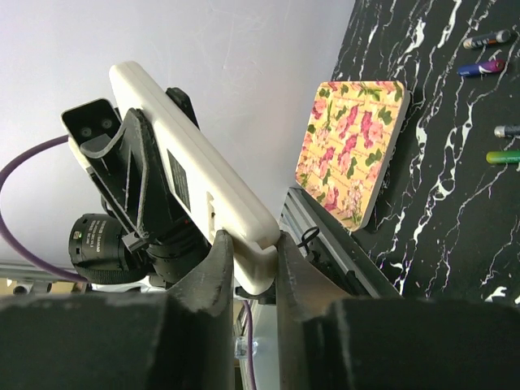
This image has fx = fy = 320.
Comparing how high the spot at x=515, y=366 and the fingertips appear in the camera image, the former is lower.
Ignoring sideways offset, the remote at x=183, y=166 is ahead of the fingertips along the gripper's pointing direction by 0.9 in.
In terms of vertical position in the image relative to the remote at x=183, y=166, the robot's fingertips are further down.
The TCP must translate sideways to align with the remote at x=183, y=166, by 1.4 in left.
